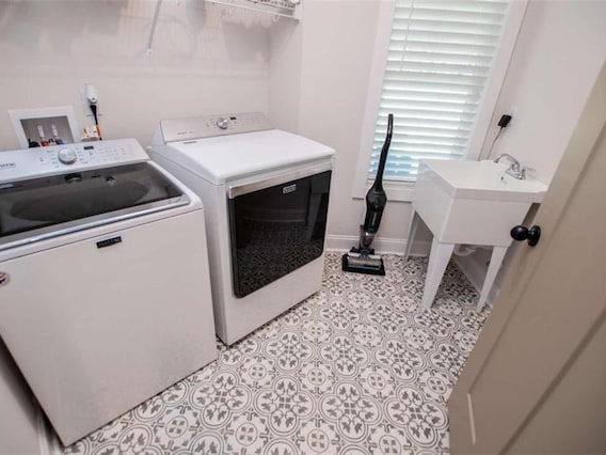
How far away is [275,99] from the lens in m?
2.07

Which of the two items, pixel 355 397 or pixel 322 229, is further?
pixel 322 229

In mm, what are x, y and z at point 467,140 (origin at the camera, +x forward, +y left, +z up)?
(2092, -1114, 591)

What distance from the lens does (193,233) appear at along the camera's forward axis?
114 cm

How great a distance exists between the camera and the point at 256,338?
167 centimetres

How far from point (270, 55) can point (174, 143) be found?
3.35 feet

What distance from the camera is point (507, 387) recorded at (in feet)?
3.08

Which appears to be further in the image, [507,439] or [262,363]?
[262,363]

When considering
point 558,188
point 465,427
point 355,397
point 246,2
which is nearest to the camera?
point 558,188

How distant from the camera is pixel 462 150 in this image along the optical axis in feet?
7.00

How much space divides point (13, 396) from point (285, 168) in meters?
1.27

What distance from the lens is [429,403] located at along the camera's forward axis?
141 cm

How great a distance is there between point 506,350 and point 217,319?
1256mm

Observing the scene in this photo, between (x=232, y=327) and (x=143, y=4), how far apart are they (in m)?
1.67

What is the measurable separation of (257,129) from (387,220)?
4.08 feet

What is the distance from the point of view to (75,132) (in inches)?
54.7

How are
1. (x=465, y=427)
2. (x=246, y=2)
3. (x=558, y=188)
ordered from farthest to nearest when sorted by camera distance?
(x=246, y=2), (x=465, y=427), (x=558, y=188)

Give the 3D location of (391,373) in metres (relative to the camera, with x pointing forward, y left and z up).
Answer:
(1.53, -0.44, -0.74)

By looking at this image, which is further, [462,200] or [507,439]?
[462,200]

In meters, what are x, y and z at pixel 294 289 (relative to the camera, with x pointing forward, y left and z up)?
(1.78, 0.05, -0.37)

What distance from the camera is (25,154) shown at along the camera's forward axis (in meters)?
1.16

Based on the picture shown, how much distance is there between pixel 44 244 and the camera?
0.82 metres

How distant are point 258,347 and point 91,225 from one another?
41.8 inches
